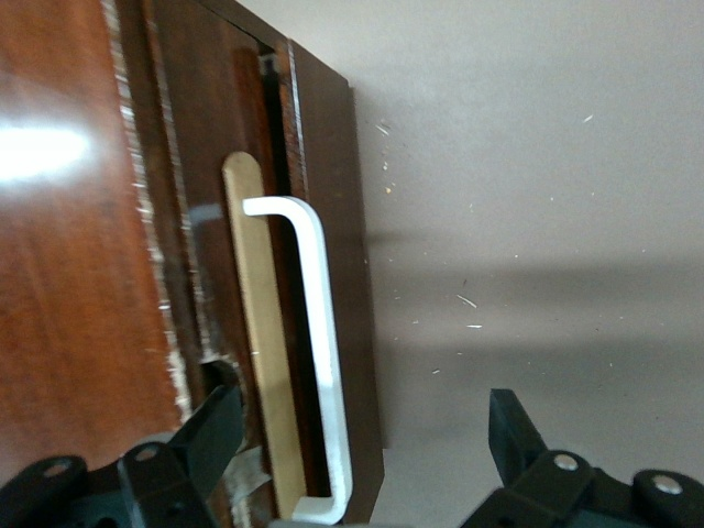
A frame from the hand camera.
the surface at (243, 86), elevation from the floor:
14 cm
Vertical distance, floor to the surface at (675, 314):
0 cm
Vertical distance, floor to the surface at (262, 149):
13 cm
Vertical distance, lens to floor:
33 cm
